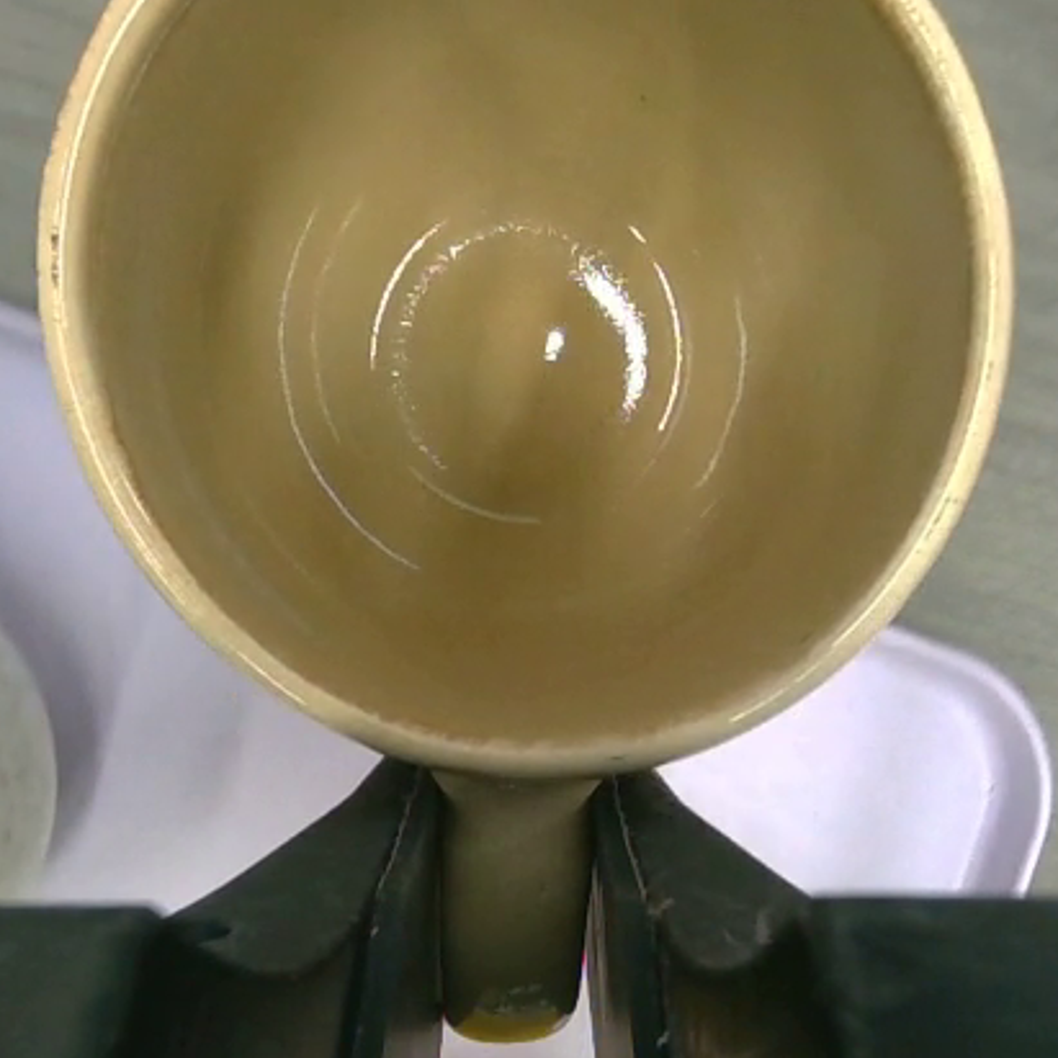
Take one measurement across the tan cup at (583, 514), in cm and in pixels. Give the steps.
Actual size ≈ 7.5 cm
Edges: (109, 514), (956, 514)
Apparent size = 956 − 109 = 847 px
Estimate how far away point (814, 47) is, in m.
0.10
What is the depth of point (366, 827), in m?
0.10
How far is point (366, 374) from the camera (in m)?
0.14
